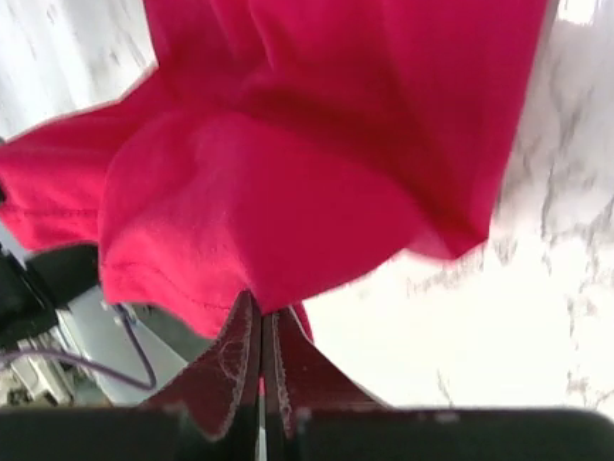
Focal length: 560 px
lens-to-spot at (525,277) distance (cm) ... 19.8
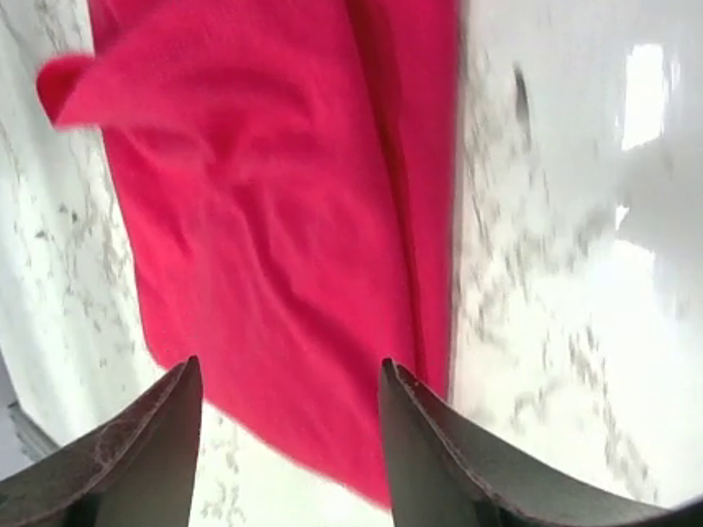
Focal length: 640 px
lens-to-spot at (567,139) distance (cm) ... 17.0
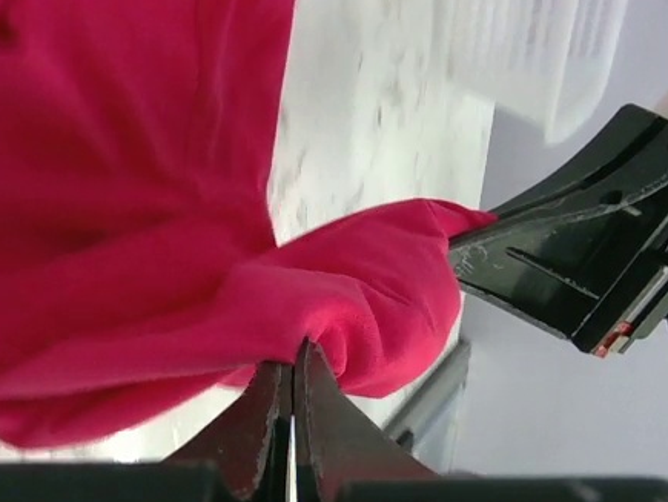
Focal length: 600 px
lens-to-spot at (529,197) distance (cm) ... 27.1
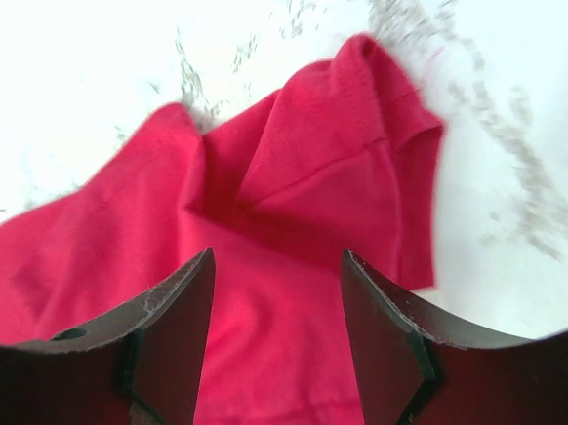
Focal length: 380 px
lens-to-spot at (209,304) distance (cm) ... 13.8
